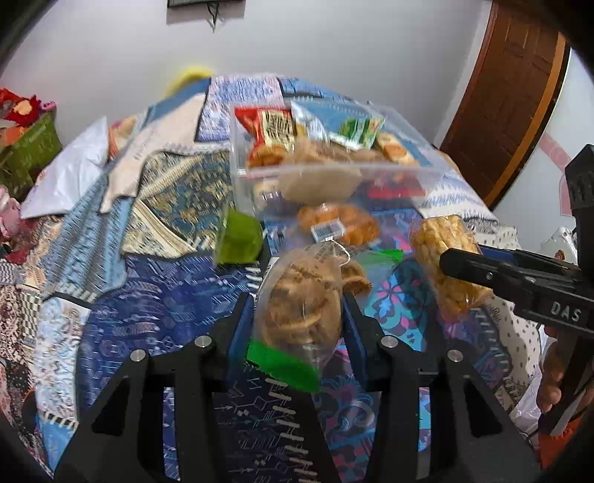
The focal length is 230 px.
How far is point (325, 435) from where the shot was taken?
0.10 meters

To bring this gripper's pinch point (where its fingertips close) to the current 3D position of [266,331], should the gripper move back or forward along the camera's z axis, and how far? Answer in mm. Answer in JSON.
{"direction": "back", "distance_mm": 29}

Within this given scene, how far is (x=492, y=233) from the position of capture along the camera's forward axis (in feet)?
0.79

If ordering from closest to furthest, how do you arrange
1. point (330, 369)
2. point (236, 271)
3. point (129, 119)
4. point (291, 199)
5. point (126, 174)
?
point (330, 369), point (236, 271), point (291, 199), point (126, 174), point (129, 119)

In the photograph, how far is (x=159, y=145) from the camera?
0.29 meters

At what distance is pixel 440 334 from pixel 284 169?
195 millimetres

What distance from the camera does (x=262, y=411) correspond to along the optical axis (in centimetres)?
11.5

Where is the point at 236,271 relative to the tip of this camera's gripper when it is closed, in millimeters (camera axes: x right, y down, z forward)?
(-53, -7, 62)

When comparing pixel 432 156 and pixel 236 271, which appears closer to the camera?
pixel 236 271

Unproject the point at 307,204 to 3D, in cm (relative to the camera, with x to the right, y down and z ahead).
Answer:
(1.0, -3.6, 23.0)

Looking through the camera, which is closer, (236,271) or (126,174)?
(236,271)

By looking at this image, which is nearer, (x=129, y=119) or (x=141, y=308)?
(x=141, y=308)

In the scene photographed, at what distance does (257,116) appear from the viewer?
22.4 centimetres

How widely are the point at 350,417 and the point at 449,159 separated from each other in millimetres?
556

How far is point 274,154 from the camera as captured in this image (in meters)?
0.23

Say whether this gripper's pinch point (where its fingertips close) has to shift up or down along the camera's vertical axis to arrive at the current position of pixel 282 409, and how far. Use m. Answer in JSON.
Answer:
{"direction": "down", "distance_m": 0.073}

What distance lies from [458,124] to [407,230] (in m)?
2.11

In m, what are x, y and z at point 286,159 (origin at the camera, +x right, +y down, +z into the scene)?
(-0.011, -0.077, 0.210)

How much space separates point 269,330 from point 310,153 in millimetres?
150

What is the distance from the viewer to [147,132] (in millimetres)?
332

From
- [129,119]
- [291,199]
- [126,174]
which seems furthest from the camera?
[129,119]

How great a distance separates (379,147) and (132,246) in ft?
1.04

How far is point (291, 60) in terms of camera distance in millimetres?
1018

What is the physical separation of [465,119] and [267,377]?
2287 mm

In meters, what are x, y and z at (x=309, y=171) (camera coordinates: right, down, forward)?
(0.010, -0.058, 0.189)

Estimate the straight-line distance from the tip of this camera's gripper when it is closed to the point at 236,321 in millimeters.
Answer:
49

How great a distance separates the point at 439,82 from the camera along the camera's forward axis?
1.28 meters
